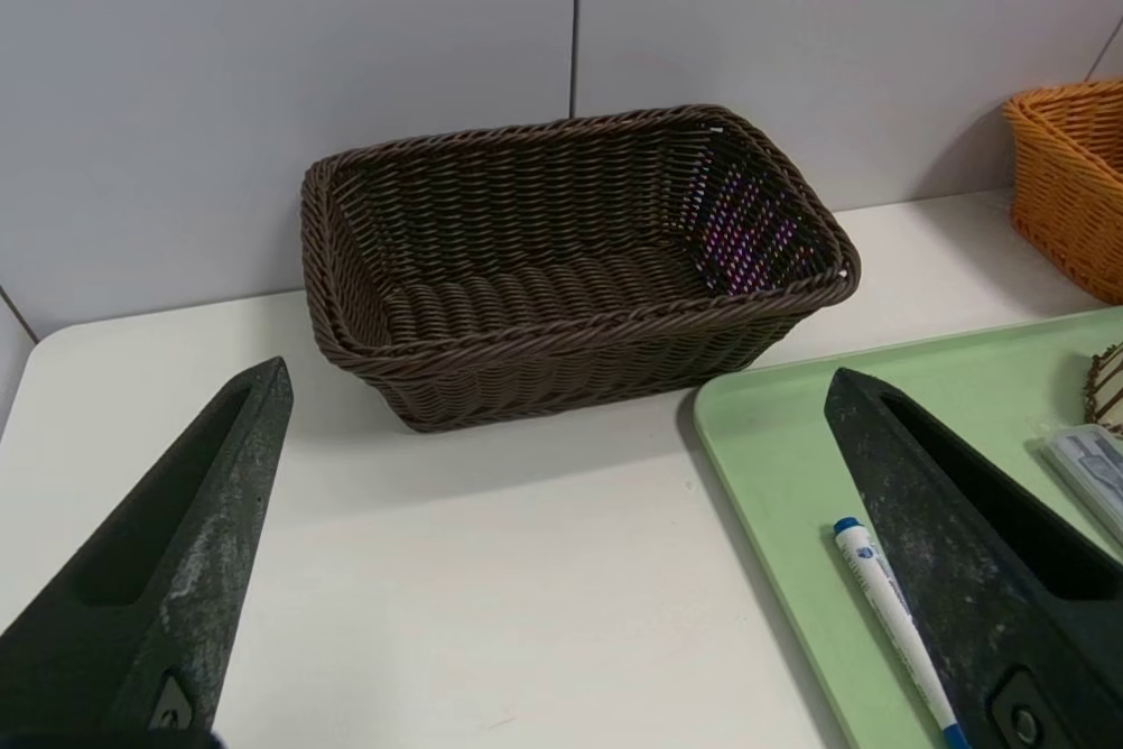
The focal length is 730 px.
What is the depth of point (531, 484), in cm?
42.0
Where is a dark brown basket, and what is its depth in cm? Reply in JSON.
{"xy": [569, 259], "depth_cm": 53.9}
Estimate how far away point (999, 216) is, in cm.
58.0
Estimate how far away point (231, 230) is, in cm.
49.9
